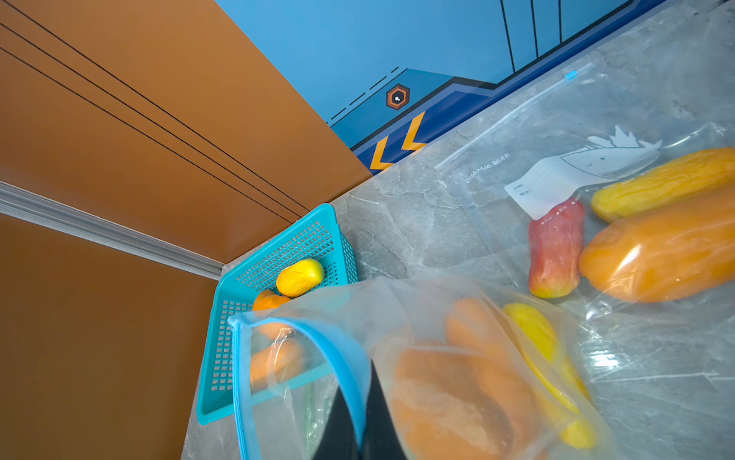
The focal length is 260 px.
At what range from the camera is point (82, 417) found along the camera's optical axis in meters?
0.52

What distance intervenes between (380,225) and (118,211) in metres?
0.63

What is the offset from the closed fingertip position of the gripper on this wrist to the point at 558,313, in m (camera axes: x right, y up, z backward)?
(0.224, -0.043, -0.195)

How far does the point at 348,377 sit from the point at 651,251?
11.75 inches

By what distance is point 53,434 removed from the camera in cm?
48.9

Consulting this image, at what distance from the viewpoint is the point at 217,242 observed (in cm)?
76.6

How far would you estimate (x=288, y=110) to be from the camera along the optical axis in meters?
0.47

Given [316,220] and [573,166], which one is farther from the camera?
[316,220]

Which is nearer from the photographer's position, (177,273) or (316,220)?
(316,220)

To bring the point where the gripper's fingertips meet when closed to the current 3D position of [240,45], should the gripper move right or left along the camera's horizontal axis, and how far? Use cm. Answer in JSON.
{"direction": "left", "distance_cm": 17.8}

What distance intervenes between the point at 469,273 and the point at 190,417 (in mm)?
730

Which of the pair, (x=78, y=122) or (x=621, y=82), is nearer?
(x=621, y=82)

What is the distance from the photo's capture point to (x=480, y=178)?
1.415 feet

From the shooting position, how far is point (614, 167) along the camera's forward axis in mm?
311

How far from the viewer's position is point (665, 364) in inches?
9.56

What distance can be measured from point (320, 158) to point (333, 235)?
0.684 ft

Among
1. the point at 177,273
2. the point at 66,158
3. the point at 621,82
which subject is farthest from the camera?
the point at 177,273

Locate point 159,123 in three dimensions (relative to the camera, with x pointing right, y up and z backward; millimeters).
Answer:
(-360, 170, -463)

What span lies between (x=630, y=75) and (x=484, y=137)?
192mm

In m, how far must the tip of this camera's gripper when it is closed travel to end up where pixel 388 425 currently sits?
0.03

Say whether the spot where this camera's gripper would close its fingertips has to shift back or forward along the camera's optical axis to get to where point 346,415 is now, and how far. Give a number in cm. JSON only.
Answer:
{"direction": "back", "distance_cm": 2.7}

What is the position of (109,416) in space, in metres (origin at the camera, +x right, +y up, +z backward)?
(-0.537, -0.386, -0.554)

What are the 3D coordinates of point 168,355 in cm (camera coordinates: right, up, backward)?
(-50.3, -32.2, -67.8)

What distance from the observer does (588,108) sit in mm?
375

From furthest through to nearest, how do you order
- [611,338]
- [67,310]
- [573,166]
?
[67,310], [573,166], [611,338]

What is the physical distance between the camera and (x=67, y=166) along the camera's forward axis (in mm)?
511

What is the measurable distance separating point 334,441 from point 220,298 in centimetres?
60.1
